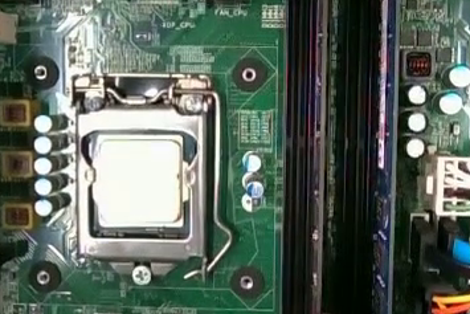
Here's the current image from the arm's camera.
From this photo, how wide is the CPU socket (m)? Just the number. 0.046
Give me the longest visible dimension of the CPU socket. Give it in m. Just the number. 0.067
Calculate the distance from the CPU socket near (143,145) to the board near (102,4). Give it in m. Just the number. 0.053
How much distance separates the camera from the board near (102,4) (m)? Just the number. 0.188
